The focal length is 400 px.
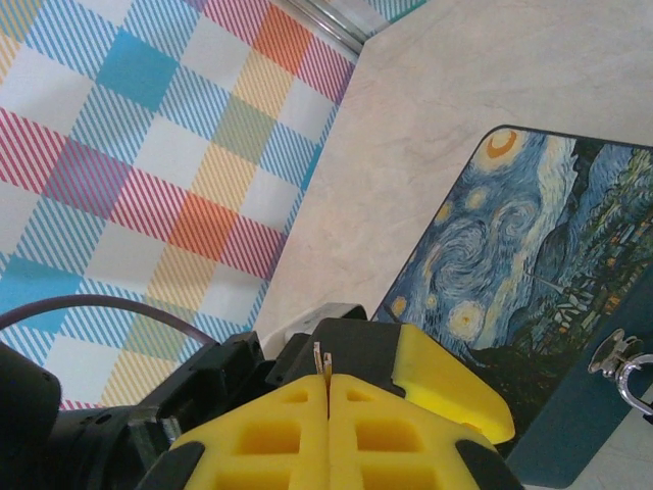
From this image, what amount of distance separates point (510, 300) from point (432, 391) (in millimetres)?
121

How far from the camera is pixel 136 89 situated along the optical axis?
585 mm

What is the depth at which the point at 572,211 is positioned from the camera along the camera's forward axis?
0.193m

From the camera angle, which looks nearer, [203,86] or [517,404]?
[517,404]

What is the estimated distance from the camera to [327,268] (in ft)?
1.691

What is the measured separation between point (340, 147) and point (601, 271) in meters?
0.482

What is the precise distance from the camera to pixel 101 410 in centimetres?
16.9

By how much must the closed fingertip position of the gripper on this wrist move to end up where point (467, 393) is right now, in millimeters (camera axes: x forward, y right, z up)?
(18, 39, -6)

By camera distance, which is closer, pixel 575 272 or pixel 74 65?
pixel 575 272

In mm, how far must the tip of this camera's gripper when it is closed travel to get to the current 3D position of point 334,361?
29

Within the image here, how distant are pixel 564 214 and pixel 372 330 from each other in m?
0.128

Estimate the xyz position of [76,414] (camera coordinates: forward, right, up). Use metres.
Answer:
(0.168, -0.104, -0.071)

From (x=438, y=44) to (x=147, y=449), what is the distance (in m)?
0.527

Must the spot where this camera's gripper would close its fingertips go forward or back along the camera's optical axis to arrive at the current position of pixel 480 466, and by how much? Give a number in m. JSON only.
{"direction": "back", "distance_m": 0.037}

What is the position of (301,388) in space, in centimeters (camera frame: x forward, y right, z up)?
(8.3, -0.4, -2.9)

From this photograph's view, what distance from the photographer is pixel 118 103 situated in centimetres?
57.6

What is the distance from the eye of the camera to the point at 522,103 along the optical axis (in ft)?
1.135

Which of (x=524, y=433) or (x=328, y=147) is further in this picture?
(x=328, y=147)

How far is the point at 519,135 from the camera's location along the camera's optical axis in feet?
0.778

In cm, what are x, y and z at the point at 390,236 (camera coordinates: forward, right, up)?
(43.1, 7.4, 1.1)

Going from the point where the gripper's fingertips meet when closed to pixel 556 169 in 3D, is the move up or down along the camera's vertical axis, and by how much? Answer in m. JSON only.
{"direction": "up", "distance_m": 0.075}

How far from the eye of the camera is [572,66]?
31.6 centimetres

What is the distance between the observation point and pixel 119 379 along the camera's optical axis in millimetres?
604

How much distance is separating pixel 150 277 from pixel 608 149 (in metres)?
0.591

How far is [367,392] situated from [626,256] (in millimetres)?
150

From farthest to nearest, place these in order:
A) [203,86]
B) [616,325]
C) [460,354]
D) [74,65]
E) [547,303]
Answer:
[203,86] > [74,65] > [460,354] > [547,303] > [616,325]

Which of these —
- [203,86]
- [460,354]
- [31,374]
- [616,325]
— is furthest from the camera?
[203,86]
